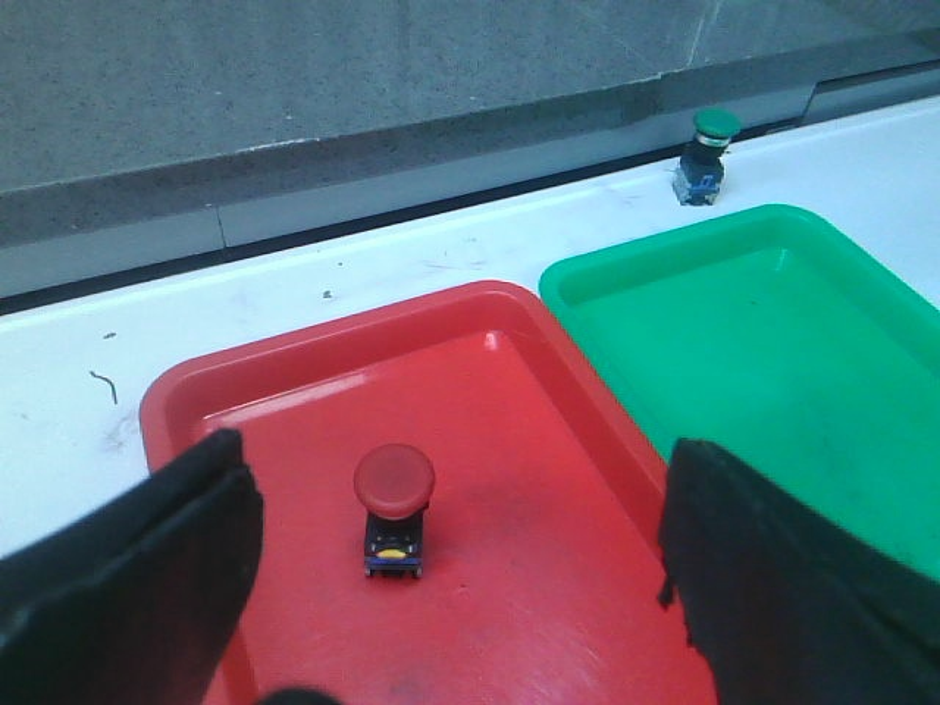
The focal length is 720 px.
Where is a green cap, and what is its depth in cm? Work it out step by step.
Pixel: (716, 124)
Edge pixels: (695, 124), (739, 124)
Size in the image = 739 − 695 = 44 px
Physical size ≈ 3.7 cm
Distance from the camera = focal length × physical size / size in the image = 720 × 3.7 / 44 = 60.5 cm
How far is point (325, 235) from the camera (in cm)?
59.3
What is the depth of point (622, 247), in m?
0.548
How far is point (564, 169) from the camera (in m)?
0.653
